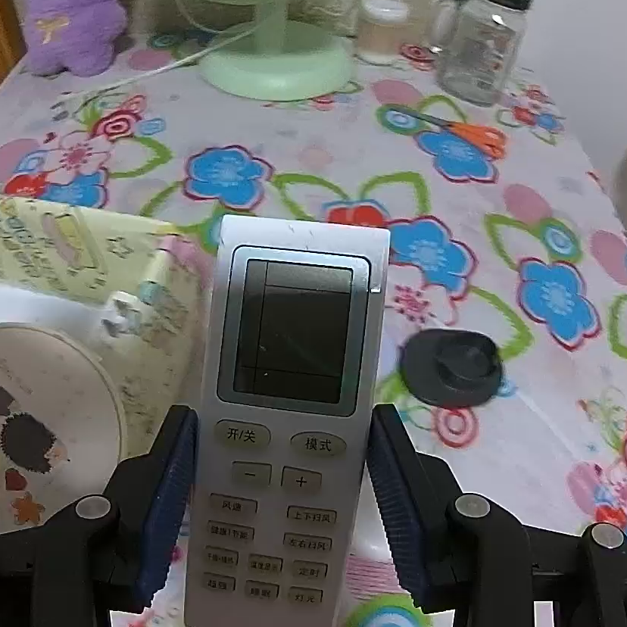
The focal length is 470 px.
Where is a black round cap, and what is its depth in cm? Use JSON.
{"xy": [450, 366], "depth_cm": 26.9}
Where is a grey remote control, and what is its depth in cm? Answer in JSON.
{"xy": [294, 388], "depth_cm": 11.3}
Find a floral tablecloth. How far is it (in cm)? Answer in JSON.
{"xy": [438, 206], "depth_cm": 36.5}
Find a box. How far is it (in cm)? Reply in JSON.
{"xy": [14, 244], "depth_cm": 24.5}
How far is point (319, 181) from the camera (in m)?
0.374
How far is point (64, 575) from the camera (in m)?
0.058
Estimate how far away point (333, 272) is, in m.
0.115
